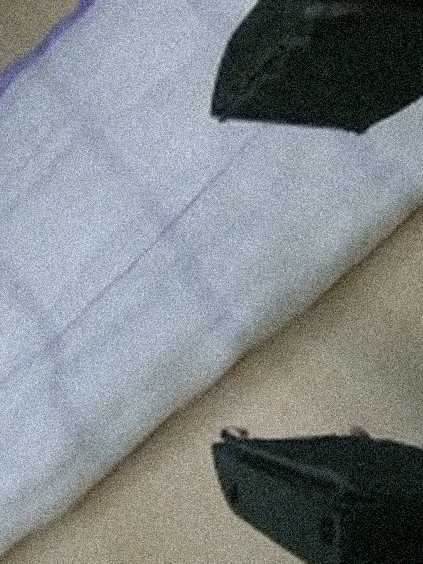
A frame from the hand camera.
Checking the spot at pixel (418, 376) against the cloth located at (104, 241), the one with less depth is the spot at pixel (418, 376).
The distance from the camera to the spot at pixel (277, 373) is 0.157 metres.
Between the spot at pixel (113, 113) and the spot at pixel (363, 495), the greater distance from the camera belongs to the spot at pixel (113, 113).
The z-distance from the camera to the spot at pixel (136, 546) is 0.164 metres.
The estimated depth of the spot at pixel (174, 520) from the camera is 0.160 metres.
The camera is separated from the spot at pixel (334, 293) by 0.155 metres.
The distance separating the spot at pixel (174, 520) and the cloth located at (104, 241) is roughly 0.081 metres.
